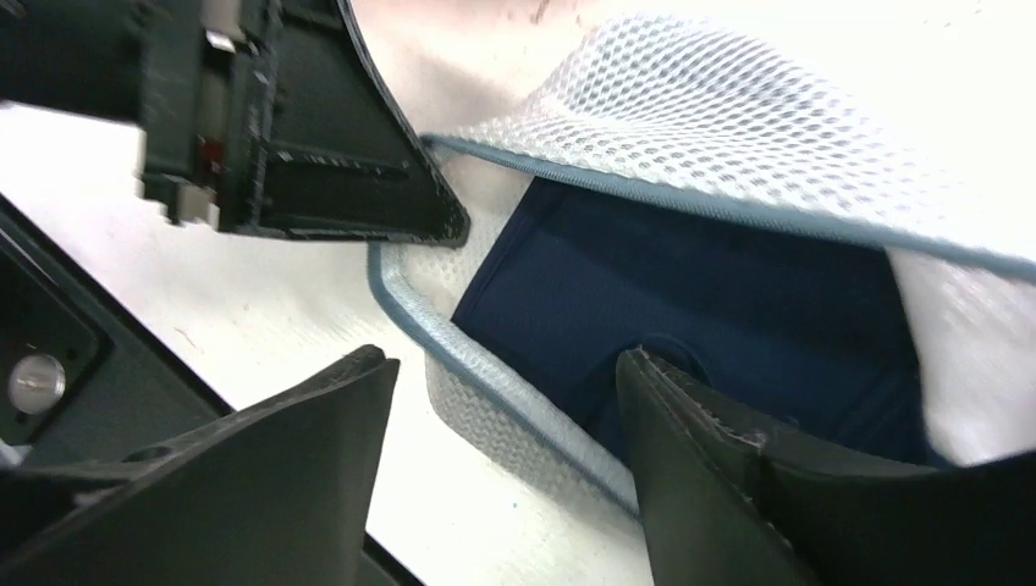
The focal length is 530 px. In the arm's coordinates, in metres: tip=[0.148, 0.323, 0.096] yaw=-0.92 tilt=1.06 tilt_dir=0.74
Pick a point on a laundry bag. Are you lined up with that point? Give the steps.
Laundry bag: pixel (749, 244)
Where the gripper would land if lowered straight down: (515, 361)
Error right in the image ~ 0.074 m
Error up in the image ~ 0.036 m
Image right, in the arm's axes = (cos(yaw), sin(yaw)) = (cos(-0.92), sin(-0.92)) = (0.606, -0.796)
Image up, in the arm's axes = (-sin(yaw), cos(yaw)) = (0.796, 0.606)
Move = error right * image right + error up * image up = 0.074 * (0.606, -0.796) + 0.036 * (0.796, 0.606) = (0.073, -0.037) m
New position = tip + move = (0.148, 0.323) + (0.073, -0.037) = (0.221, 0.286) m
Distance to move = sqrt(0.073**2 + (-0.037)**2) = 0.082 m
Lined up (within 0.02 m)? 0.082 >= 0.02, so no
